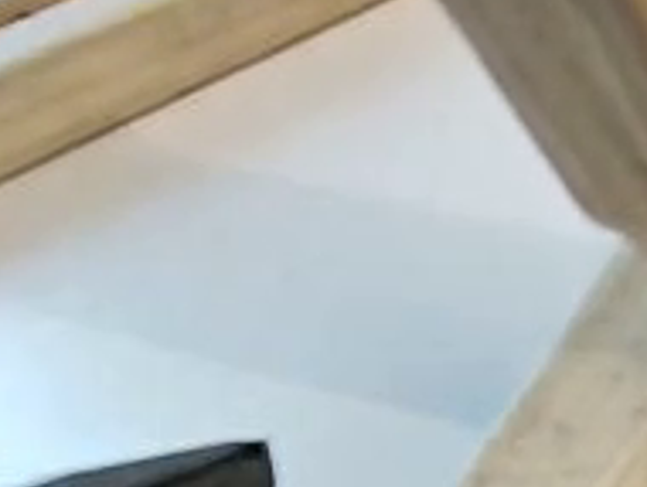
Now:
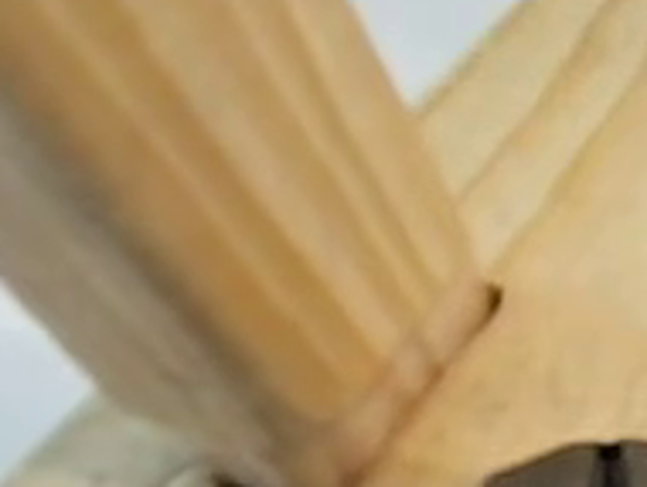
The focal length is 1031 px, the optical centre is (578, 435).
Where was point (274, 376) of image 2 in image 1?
moved
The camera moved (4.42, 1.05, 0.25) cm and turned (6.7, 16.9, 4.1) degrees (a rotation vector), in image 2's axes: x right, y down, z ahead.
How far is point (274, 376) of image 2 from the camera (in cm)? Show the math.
In image 1: it moved, so can't triangulate
Depth by eye: about 9.2 cm
